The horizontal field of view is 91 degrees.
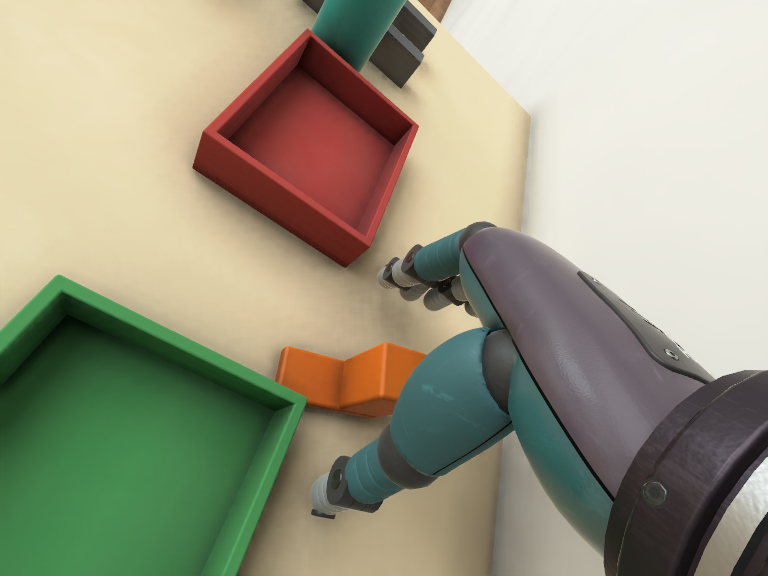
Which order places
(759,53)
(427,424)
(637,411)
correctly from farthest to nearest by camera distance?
(759,53)
(427,424)
(637,411)

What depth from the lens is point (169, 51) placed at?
8.74 inches

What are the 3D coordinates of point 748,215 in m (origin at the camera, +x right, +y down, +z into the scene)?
(0.197, -0.039, 0.205)

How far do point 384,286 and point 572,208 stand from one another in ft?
0.687

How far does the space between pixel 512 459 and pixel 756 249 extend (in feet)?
0.576

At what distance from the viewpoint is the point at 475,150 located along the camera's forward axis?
0.385 m

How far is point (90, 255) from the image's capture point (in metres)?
0.162

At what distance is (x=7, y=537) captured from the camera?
11.7cm

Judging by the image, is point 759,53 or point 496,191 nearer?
point 759,53

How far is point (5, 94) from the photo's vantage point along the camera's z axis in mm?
166

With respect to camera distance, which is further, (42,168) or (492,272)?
(42,168)

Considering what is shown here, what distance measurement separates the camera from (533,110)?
1.671ft

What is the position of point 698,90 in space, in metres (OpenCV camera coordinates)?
(0.236, -0.148, 0.285)

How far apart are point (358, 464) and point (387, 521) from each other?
0.276ft

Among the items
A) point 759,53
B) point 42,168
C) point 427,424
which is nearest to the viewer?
point 427,424

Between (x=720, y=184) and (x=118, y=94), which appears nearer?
(x=118, y=94)

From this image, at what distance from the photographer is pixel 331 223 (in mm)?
206

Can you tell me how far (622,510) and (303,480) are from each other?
14.8 cm

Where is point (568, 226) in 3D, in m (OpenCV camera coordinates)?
(0.157, -0.052, 0.322)

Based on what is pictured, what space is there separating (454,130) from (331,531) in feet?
1.143

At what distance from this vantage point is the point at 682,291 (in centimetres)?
21.2

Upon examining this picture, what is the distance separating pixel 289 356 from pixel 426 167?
0.696 ft

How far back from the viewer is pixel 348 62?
0.281 metres
